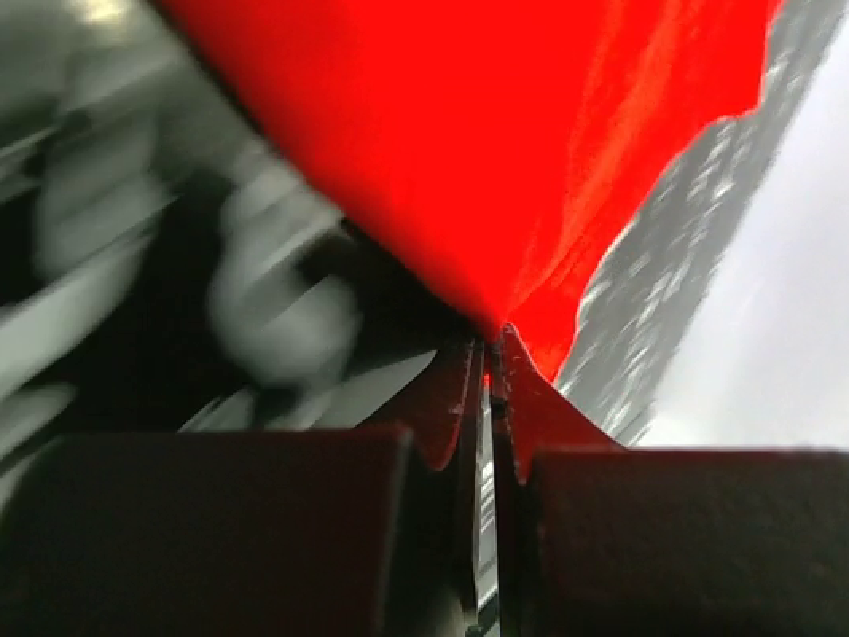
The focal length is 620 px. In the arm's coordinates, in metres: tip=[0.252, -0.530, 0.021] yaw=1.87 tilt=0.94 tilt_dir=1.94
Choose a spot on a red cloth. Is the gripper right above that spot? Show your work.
Red cloth: pixel (481, 56)
Going straight down, the gripper lands at: (469, 329)
Offset right in the image ≈ 0.007 m
Offset up in the image ≈ 0.068 m
Image right, in the arm's axes = (cos(yaw), sin(yaw)) = (cos(1.87), sin(1.87)) = (-0.295, 0.956)
Image up, in the arm's axes = (-sin(yaw), cos(yaw)) = (-0.956, -0.295)
Move = offset right × image right + offset up × image up = 0.007 × (-0.295, 0.956) + 0.068 × (-0.956, -0.295) = (-0.067, -0.013) m
New position = tip + move = (0.252, -0.530) + (-0.067, -0.013) = (0.185, -0.543) m
Length of the move = √((-0.067)² + (-0.013)²) = 0.068 m
Lined up (within 0.02 m)? 0.068 ≥ 0.02, so no
